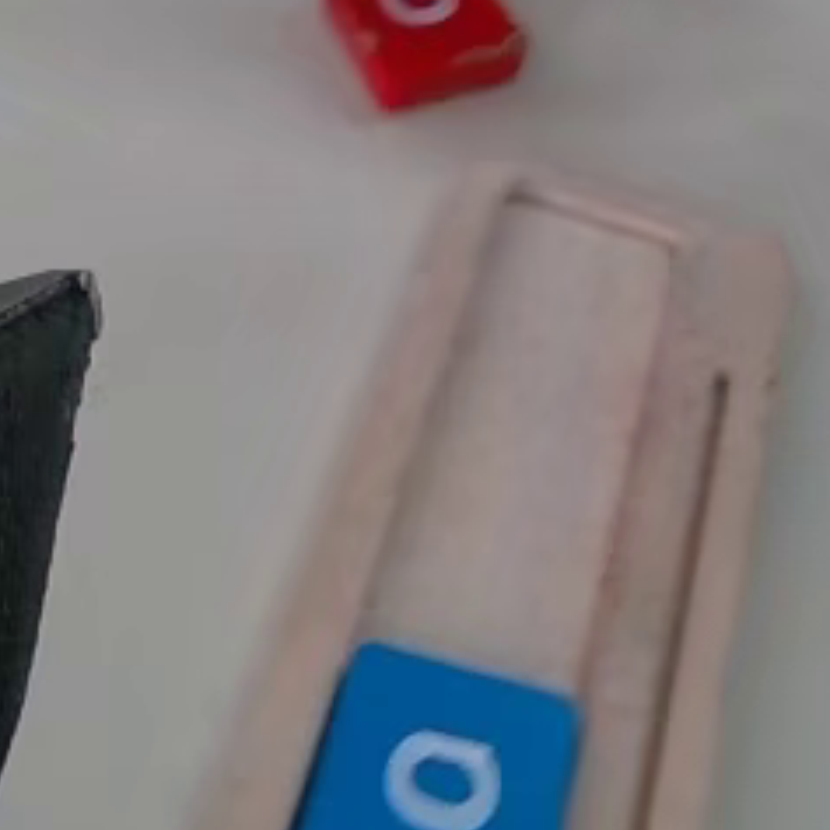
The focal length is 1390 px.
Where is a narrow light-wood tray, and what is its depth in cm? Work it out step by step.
Location: (541, 506)
Edges: (289, 605), (718, 674)
Apparent size = √((718 − 289)² + (674 − 605)²) = 435 px
True size ≈ 5.8 cm
Depth = focal length × true size / apparent size = 1390 × 5.8 / 435 = 18.5 cm
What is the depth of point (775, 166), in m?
0.246
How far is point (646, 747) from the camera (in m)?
0.177
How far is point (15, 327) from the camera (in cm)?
8.6
